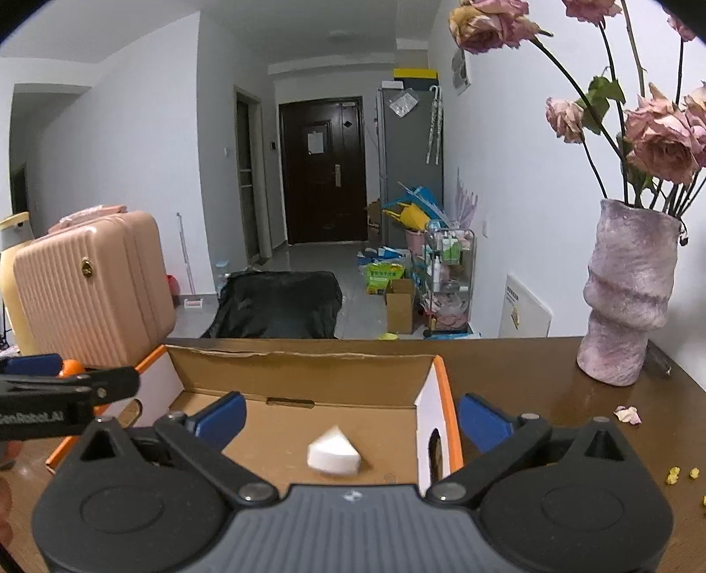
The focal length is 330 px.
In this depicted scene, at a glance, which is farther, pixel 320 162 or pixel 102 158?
pixel 320 162

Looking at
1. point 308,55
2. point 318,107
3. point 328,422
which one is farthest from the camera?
point 318,107

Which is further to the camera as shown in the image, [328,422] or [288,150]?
[288,150]

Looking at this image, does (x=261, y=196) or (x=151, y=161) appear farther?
(x=261, y=196)

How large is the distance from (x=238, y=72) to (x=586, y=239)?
3.602 meters

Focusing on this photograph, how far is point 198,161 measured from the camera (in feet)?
7.306

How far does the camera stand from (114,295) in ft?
1.184

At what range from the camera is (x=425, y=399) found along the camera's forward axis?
0.323 metres

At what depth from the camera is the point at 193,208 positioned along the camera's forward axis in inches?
94.21

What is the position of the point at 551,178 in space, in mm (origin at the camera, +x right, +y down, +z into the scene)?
(640, -454, 852)

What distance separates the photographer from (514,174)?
1152 millimetres

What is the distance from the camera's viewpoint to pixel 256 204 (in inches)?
146.29

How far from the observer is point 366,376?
1.128ft

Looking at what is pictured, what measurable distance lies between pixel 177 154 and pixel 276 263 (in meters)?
1.980

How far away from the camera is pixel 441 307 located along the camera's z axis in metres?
2.005

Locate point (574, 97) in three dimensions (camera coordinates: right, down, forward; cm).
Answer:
(61.5, -61.7, 60.1)

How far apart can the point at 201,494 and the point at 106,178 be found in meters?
3.453

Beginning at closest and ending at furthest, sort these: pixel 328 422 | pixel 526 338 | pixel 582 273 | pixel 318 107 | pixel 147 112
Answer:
pixel 328 422
pixel 526 338
pixel 582 273
pixel 147 112
pixel 318 107

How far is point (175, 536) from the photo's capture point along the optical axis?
0.039 metres

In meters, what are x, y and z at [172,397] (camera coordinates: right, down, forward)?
(-0.230, 0.100, 0.362)

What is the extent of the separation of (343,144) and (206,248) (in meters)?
2.640

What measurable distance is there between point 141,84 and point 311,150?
2.636 meters

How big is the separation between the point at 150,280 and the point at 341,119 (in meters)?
4.424
